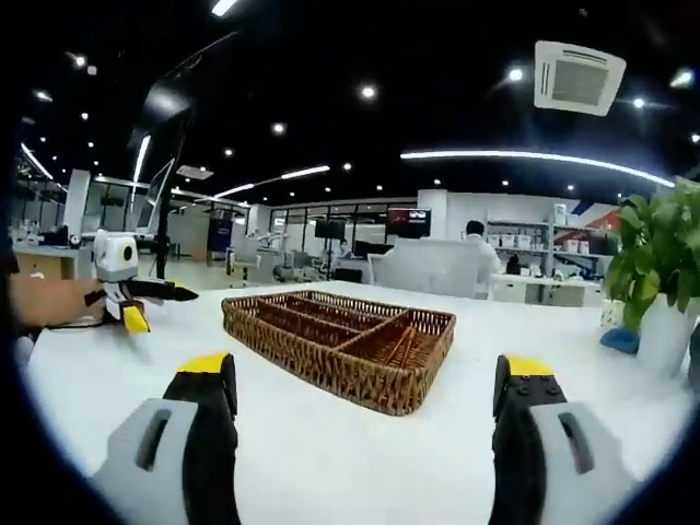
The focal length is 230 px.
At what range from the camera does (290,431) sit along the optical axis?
14.7 centimetres

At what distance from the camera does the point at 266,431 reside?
141 millimetres

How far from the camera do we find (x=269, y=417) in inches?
6.17

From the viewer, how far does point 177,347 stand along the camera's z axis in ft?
0.700

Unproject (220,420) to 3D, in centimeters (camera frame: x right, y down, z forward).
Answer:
(-5.6, 6.5, 6.1)

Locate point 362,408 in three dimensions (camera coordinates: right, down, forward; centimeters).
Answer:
(0.1, 14.2, 18.0)

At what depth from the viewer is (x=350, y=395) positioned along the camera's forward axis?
0.614ft

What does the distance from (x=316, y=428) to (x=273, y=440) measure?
0.040m

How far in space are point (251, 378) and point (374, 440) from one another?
0.465ft

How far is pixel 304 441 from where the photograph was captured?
0.139m

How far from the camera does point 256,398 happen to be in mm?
175

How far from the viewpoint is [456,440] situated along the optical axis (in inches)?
5.40

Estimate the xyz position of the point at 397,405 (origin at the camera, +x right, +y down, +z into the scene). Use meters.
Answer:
(0.031, 0.128, 0.166)

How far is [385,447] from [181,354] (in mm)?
255

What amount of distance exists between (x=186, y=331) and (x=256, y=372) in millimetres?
146

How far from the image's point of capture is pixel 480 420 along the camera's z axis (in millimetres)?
150

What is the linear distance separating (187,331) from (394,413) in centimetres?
29.6
